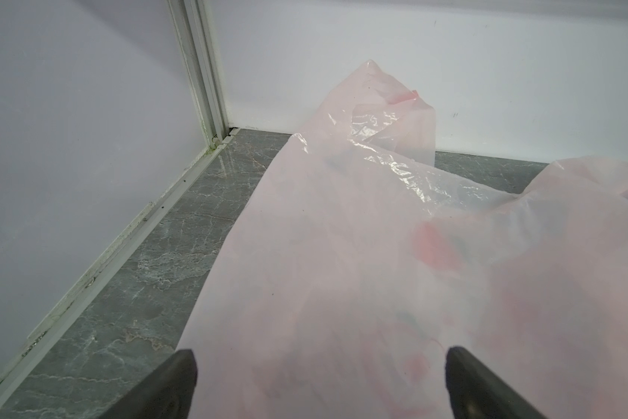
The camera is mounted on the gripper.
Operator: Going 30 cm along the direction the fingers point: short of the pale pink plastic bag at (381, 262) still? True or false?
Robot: False
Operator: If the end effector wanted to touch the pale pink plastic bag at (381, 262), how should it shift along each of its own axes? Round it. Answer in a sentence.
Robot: Using the gripper's own axes, the move from the fingertips to the pale pink plastic bag at (381, 262) is 7 cm right, 6 cm down and 14 cm forward.
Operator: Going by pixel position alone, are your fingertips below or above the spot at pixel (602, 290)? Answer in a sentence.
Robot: In the 2D image, the fingertips are below the spot at pixel (602, 290).
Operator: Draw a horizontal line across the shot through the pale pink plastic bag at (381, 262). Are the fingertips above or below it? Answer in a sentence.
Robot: The fingertips appear below the pale pink plastic bag at (381, 262) in the shot.
